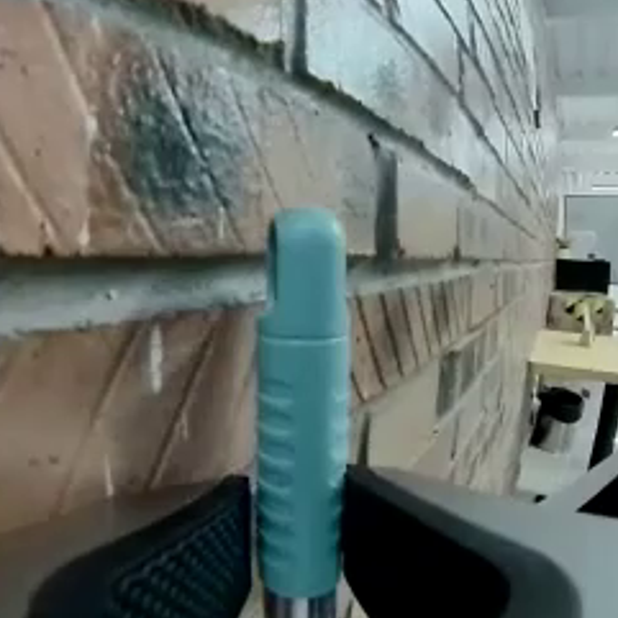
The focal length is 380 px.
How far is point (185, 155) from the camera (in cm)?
8.5
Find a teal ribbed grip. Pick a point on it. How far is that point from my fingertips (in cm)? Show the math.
Where the fingertips would meet: pixel (319, 455), depth ≈ 11.0 cm
Teal ribbed grip: pixel (303, 360), depth ≈ 9.0 cm
Forward = object depth - fingertip depth = 9.0 - 11.0 = -2.0 cm
Right of the fingertips ≈ -0.5 cm
Down from the fingertips ≈ -3.4 cm
Total distance = sqrt(forward^2 + right^2 + down^2) = sqrt((-2.0)^2 + (-0.5)^2 + (-3.4)^2) = 4.0 cm
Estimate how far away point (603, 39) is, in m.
2.41
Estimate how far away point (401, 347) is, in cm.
19.6
